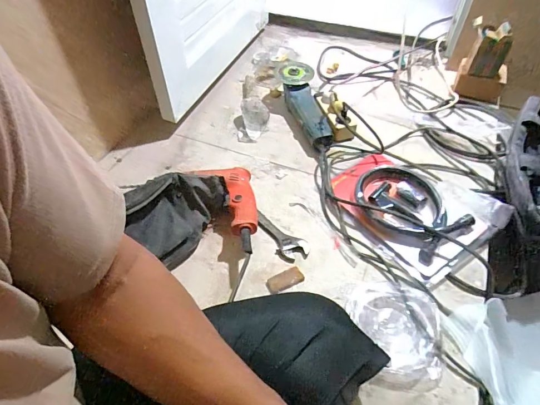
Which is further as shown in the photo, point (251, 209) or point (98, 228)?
point (251, 209)

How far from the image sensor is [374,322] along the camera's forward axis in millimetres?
560

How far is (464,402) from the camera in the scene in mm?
495

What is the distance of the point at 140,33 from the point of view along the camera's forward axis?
2.373 ft

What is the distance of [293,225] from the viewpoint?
71.0 centimetres

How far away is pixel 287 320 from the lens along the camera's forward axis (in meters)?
0.428

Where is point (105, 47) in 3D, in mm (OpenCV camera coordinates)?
(-354, -333, 766)

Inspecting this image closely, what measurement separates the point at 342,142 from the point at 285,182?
0.174 meters

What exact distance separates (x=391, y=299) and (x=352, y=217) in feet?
0.575

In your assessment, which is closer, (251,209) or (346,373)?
(346,373)

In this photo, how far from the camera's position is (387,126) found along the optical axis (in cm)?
87.5

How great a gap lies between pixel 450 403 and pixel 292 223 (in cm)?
38.2

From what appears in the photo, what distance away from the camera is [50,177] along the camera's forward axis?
22.7cm

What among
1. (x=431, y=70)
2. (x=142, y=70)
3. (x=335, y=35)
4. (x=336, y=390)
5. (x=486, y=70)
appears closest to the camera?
(x=336, y=390)

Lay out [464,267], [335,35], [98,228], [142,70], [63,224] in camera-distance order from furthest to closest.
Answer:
1. [335,35]
2. [142,70]
3. [464,267]
4. [98,228]
5. [63,224]

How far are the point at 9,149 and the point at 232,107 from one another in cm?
80.7

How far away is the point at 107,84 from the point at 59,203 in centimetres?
69.5

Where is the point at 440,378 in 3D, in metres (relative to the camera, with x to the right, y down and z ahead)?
(0.246, 0.254, 0.512)

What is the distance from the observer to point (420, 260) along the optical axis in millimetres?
629

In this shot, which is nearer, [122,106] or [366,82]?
[122,106]

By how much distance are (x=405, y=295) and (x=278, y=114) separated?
0.556 meters

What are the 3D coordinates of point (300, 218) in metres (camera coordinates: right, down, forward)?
(0.060, 0.033, 0.716)

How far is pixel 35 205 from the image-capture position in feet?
0.712
